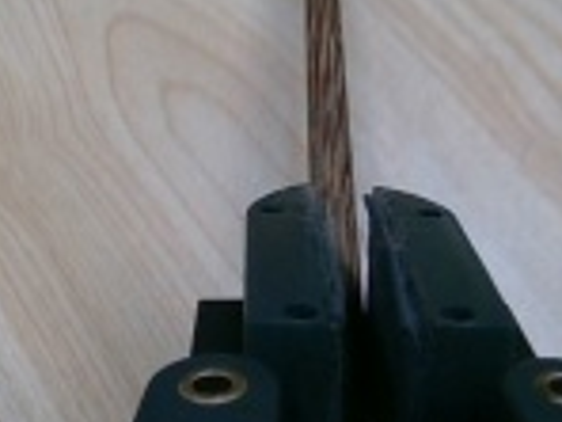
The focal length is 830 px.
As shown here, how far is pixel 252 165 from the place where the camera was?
150 millimetres

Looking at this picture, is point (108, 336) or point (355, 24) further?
point (355, 24)

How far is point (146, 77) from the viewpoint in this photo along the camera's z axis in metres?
0.160

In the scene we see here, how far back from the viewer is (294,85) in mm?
161

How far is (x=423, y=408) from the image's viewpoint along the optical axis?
3.01 inches

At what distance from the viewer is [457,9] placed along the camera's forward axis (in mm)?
175

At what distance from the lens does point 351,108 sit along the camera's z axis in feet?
0.519

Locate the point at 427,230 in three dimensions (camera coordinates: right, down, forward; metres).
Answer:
(0.017, 0.002, 0.094)

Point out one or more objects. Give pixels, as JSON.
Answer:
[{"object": "dark wooden chopstick", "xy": [324, 43]}]

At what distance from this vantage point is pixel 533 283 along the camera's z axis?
0.138 meters

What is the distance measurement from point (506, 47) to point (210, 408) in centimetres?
12.4

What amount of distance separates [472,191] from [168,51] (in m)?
0.065

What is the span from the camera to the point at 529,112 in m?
0.160

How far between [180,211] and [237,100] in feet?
0.090

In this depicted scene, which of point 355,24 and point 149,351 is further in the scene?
point 355,24

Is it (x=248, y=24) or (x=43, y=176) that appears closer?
(x=43, y=176)

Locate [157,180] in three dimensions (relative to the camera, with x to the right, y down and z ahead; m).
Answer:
(-0.022, -0.005, 0.147)

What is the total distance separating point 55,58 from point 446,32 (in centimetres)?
7.9
